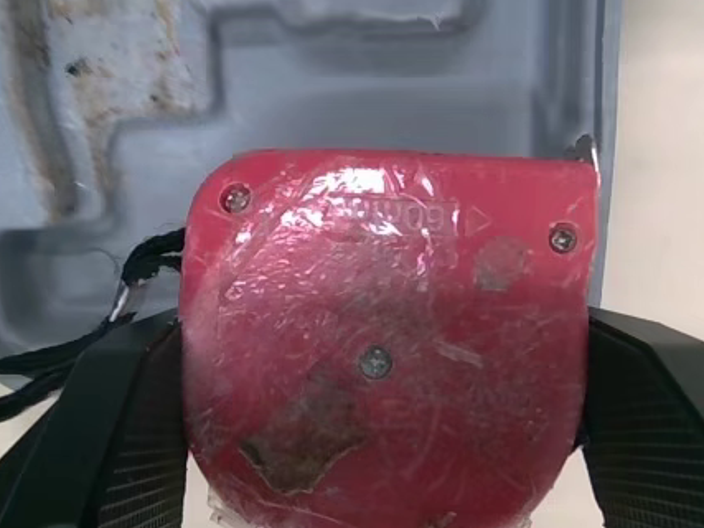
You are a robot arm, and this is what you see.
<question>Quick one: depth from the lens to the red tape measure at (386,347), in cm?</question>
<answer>8.8 cm</answer>
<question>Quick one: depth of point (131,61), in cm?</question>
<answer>11.9 cm</answer>
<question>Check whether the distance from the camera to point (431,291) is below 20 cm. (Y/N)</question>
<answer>Y</answer>
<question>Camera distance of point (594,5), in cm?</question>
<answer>11.5 cm</answer>
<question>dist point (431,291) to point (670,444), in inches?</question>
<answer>1.3 in</answer>
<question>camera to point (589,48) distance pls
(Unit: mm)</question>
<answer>117 mm</answer>
